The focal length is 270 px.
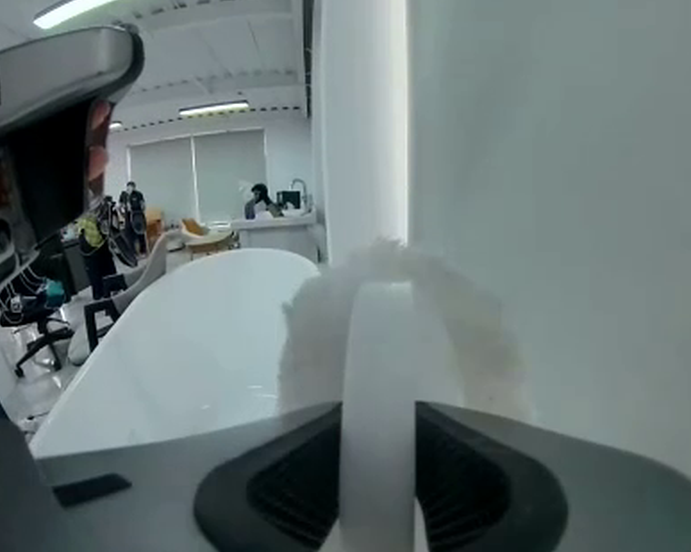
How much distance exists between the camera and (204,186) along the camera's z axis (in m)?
5.312

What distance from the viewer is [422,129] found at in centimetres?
42.7

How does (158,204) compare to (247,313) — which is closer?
(247,313)

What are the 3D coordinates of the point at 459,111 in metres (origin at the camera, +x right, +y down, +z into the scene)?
(0.144, -0.217, 0.299)

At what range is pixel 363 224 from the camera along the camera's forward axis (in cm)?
56.8

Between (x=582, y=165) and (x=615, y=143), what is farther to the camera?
(x=582, y=165)

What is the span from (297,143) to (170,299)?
495.8cm

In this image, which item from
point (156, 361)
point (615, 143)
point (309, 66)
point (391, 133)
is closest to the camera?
point (615, 143)

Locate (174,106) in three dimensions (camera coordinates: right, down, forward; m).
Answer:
(-3.080, -2.871, 3.950)

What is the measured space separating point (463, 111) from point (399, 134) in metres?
0.241

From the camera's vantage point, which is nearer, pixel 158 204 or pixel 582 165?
pixel 582 165

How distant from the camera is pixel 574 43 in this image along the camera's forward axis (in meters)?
0.116

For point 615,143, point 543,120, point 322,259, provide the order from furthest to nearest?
point 322,259
point 543,120
point 615,143

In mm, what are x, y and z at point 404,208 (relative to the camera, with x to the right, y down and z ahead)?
(124, -146, 558)

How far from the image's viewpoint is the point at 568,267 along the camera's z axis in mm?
170

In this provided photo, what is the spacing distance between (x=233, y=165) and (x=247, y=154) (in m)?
0.368

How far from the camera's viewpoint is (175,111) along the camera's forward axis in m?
4.204

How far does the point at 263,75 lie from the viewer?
3277mm

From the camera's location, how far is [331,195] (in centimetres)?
55.0

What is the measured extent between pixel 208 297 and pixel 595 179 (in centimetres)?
113.3

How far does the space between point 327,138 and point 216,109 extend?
14.407 feet

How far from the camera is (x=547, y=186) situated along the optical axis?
0.593 ft

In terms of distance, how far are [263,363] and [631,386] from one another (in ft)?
3.376
